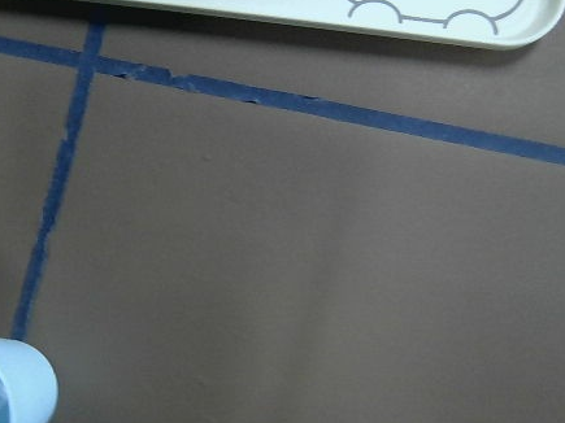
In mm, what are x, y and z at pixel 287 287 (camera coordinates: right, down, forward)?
(3, 42, 333)

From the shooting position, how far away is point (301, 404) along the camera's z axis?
325mm

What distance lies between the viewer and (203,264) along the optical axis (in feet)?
1.096

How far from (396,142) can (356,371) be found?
0.428 ft

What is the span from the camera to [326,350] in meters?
0.329

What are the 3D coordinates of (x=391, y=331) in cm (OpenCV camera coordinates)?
(6.0, 6.6, 33.1)

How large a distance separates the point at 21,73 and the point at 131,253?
0.124 meters

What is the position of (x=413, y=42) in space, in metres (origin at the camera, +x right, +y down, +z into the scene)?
(0.075, -0.097, 0.352)

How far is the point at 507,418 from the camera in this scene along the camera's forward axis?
12.86 inches

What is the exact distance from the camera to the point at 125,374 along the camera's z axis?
325 mm

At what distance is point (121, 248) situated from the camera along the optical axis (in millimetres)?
334

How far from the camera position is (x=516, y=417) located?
0.327 metres

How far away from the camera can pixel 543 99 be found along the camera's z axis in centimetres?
35.0

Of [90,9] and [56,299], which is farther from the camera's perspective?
[90,9]

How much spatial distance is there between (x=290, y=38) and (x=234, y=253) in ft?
0.421

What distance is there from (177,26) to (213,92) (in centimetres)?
4.5

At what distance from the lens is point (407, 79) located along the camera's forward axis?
0.349m

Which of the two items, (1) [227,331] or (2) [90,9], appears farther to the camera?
(2) [90,9]

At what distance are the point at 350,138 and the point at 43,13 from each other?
193 mm

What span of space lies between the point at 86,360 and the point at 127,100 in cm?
14.9
